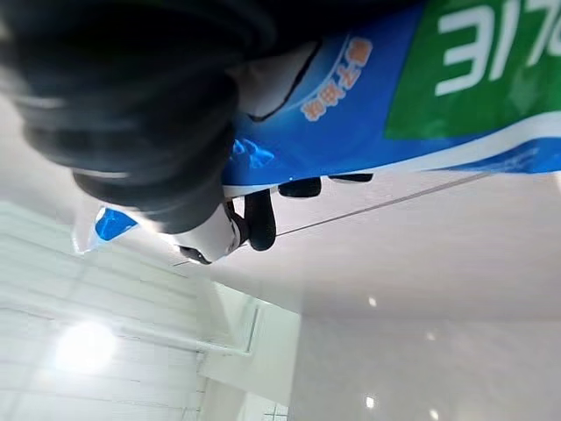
**Question:** camera to the surface at column 519, row 54 distance pls
1) 55 millimetres
2) 98 millimetres
**Answer:** 2

**Question:** Compute the depth of the surface at column 124, row 134 in camera coordinates.
1) 60 millimetres
2) 121 millimetres
**Answer:** 1

**Question:** Looking at this photo, what's the depth of the surface at column 249, row 106?
1) 110 millimetres
2) 222 millimetres
3) 449 millimetres
**Answer:** 1

**Question:** Which of the surface at column 369, row 94 and the surface at column 194, row 92 is at the front, depth-wise?
1) the surface at column 369, row 94
2) the surface at column 194, row 92
**Answer:** 2

